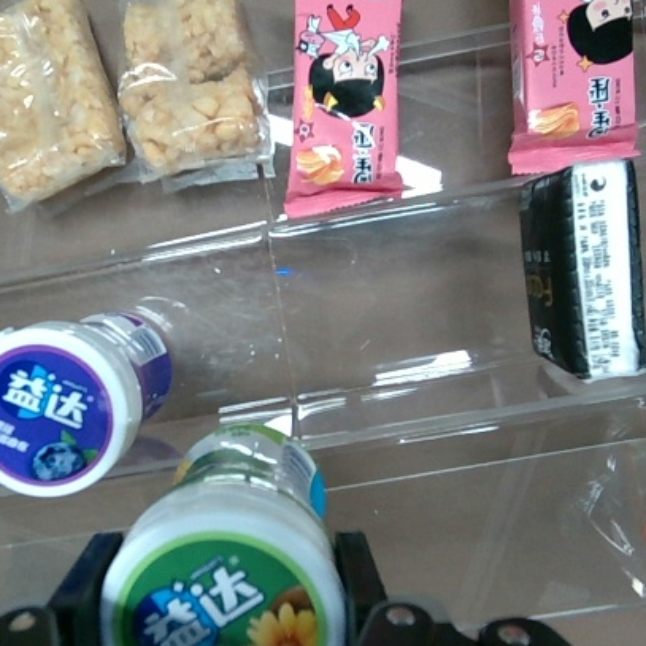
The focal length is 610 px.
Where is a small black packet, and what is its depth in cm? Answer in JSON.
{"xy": [576, 210], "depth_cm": 20.3}
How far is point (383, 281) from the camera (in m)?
0.347
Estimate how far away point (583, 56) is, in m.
0.269
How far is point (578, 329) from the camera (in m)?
0.210
